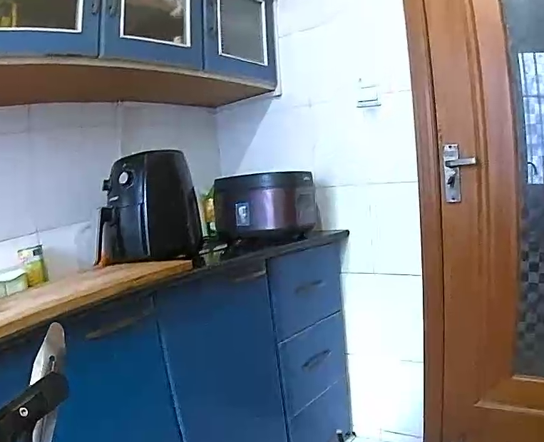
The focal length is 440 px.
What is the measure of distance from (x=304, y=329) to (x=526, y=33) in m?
1.141

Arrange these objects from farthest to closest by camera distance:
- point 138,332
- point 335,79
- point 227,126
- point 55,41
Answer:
point 227,126 → point 335,79 → point 55,41 → point 138,332

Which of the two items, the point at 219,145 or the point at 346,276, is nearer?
the point at 346,276

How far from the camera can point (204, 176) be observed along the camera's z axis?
1.701 meters

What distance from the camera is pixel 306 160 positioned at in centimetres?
154.4

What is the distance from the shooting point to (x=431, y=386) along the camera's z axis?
1.313 m

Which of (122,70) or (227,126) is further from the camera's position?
(227,126)

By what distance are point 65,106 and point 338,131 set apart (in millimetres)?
886

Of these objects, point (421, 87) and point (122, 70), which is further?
point (421, 87)

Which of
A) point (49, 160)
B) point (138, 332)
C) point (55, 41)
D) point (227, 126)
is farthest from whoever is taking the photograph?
point (227, 126)

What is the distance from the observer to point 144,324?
82.7cm

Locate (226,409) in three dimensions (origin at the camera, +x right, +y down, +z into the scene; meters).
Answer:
(-0.121, 0.450, 0.992)

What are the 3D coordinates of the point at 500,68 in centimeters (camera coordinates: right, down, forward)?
(63.4, -50.0, 112.9)

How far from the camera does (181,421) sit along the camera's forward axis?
87.2cm

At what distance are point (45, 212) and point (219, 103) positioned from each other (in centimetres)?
79.1

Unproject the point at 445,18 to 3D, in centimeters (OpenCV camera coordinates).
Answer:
(49.6, -67.8, 120.8)

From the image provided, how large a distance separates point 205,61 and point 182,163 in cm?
35.7

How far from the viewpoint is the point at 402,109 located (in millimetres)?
1324

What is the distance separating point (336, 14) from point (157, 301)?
3.764 feet

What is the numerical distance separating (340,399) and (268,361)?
47.8cm

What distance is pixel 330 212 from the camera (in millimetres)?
1505

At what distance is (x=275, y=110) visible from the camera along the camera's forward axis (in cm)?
160.1

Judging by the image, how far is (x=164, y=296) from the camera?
34.45 inches
